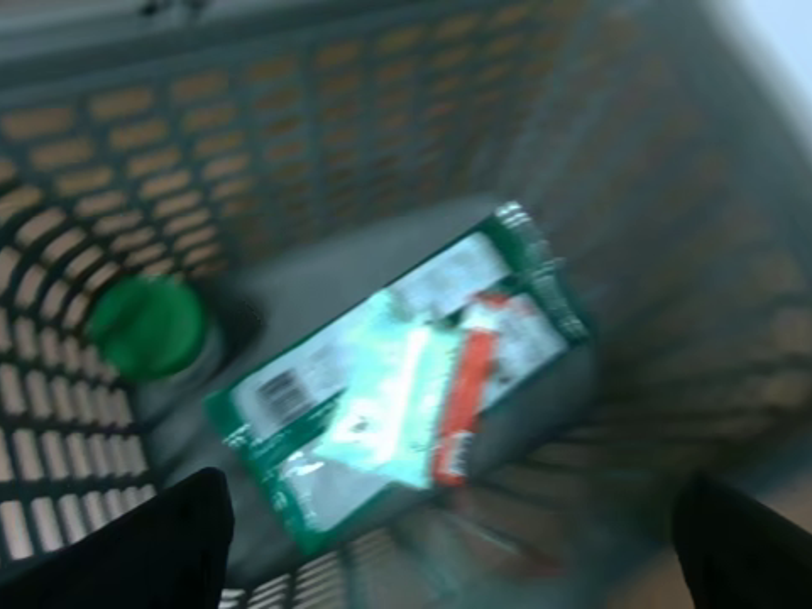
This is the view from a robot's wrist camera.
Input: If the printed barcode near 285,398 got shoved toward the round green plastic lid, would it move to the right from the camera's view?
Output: No
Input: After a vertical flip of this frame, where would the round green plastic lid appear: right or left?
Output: Left
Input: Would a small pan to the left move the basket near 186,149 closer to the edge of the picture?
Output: No
